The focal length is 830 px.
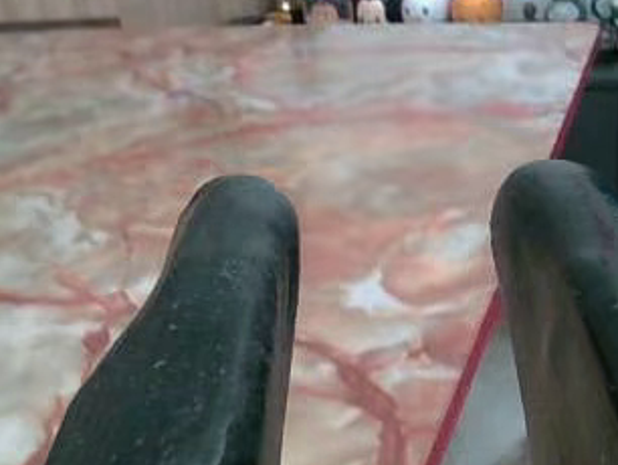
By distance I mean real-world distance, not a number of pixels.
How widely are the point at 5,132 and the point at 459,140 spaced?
44.4 centimetres

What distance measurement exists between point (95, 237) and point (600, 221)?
49.2cm

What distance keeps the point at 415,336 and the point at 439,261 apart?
75 mm

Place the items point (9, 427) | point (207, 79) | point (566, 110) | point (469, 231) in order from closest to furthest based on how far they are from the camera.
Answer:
point (9, 427), point (469, 231), point (566, 110), point (207, 79)

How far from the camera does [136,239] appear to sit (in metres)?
0.535

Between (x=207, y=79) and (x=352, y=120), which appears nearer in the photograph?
(x=352, y=120)

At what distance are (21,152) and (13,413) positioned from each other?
1.331 feet

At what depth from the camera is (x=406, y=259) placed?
18.51 inches

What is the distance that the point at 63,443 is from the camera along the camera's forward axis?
0.064 metres

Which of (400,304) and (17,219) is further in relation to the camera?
(17,219)

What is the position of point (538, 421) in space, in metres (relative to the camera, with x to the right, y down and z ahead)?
(0.025, 0.020, 0.089)

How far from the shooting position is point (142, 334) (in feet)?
0.232

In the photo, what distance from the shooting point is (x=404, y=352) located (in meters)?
0.389

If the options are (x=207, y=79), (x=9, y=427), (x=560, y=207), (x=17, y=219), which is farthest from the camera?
(x=207, y=79)

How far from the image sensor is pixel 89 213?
58.3cm

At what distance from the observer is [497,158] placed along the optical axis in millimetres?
595

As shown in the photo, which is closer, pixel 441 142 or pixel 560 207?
pixel 560 207

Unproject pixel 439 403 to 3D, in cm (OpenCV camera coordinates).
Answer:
(5.6, 7.2, 35.3)

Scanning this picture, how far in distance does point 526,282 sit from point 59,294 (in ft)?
1.396

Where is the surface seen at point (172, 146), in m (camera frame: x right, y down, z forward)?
(-0.116, -0.074, 0.702)

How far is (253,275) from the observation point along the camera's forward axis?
0.079 meters

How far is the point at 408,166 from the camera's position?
59.7cm

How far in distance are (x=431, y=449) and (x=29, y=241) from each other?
0.332 meters
